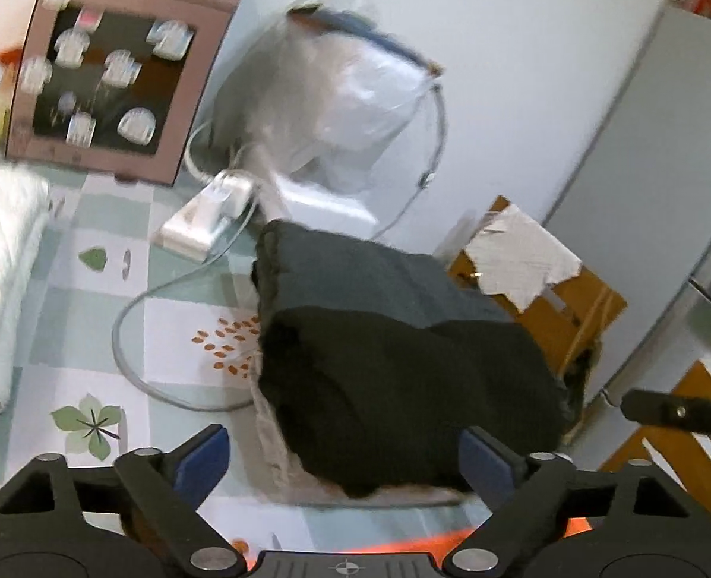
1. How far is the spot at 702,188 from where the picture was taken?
Approximately 0.852m.
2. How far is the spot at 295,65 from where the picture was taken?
Approximately 0.534m.
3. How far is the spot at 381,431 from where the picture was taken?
Approximately 0.258m.
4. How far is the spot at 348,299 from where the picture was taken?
Approximately 0.380m.
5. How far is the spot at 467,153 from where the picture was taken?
Approximately 1.053m.
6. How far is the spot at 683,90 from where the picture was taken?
Approximately 0.889m.
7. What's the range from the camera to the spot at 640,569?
Roughly 0.047m.
